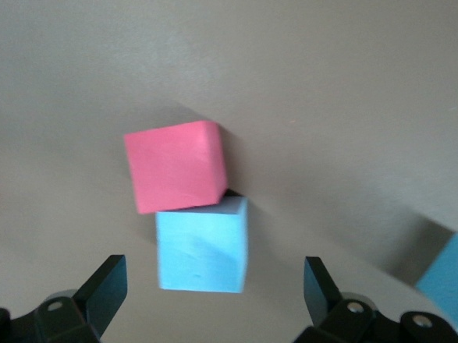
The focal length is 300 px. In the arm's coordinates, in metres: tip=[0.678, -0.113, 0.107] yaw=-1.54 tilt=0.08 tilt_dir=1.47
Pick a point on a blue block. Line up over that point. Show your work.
Blue block: pixel (203, 239)
Spot straight below the gripper: (225, 240)
Offset right in the picture ≈ -0.016 m
Offset up in the picture ≈ 0.000 m
Picture right, in the arm's axes = (cos(yaw), sin(yaw)) = (cos(-1.54), sin(-1.54)) = (0.031, -1.000)
Picture up, in the arm's axes = (-sin(yaw), cos(yaw)) = (1.000, 0.031)
Move = offset right × picture right + offset up × picture up = -0.016 × (0.031, -1.000) + 0.000 × (1.000, 0.031) = (0.000, 0.016) m
Target = tip + move = (0.678, -0.113) + (0.000, 0.016) = (0.678, -0.097) m
Distance to move = √(0.000² + 0.016²) = 0.016 m
Already lined up (within 0.02 m)? 0.016 < 0.02, so yes
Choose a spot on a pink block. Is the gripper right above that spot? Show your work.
Pink block: pixel (177, 163)
Spot straight below the gripper: (225, 240)
Offset right in the picture ≈ -0.032 m
Offset up in the picture ≈ 0.056 m
Picture right, in the arm's axes = (cos(yaw), sin(yaw)) = (cos(-1.54), sin(-1.54)) = (0.031, -1.000)
Picture up, in the arm's axes = (-sin(yaw), cos(yaw)) = (1.000, 0.031)
Move = offset right × picture right + offset up × picture up = -0.032 × (0.031, -1.000) + 0.056 × (1.000, 0.031) = (0.055, 0.034) m
Target = tip + move = (0.678, -0.113) + (0.055, 0.034) = (0.733, -0.079) m
Distance to move = √(0.055² + 0.034²) = 0.065 m
Lined up (within 0.02 m)? 0.065 ≥ 0.02, so no
